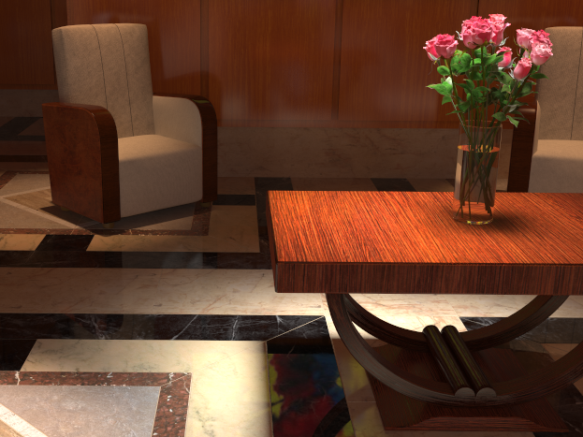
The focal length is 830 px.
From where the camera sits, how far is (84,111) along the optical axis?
3956 millimetres

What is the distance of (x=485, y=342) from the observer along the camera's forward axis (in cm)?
275

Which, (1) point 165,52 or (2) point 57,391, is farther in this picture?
(1) point 165,52

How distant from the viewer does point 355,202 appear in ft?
8.74

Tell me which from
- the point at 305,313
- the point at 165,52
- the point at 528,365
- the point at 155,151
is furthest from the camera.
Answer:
the point at 165,52

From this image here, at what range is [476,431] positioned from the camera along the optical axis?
93.5 inches

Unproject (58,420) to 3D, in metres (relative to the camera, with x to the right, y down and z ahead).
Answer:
(-0.67, 0.58, 2.34)

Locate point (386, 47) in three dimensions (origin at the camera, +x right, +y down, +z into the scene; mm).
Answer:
(568, -1025, 5013)

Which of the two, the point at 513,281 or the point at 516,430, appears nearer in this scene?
the point at 513,281

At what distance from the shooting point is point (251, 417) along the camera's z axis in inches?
94.3

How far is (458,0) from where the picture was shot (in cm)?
496

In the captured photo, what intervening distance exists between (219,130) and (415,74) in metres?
1.24

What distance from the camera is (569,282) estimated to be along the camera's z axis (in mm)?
2158

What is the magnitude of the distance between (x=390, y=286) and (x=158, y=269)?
164 cm

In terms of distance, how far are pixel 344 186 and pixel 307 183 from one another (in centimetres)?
23

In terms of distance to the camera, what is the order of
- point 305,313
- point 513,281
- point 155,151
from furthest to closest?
point 155,151, point 305,313, point 513,281

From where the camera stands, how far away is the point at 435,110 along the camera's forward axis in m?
5.14

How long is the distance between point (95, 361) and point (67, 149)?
1.73 m

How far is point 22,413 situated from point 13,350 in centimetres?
44

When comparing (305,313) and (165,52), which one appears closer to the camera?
(305,313)

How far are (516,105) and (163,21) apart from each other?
3.02 metres

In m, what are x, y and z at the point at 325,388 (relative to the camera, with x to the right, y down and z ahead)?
(0.10, 0.53, 2.58)

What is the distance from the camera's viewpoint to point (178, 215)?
436cm
